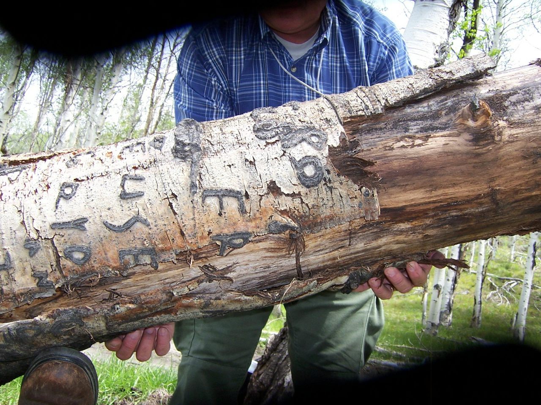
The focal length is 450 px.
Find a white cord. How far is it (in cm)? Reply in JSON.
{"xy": [299, 79], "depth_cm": 96.4}
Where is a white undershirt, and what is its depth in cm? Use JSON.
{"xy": [297, 47], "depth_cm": 98.7}
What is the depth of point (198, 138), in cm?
61.9
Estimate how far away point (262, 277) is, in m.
0.64
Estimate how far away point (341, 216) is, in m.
0.62
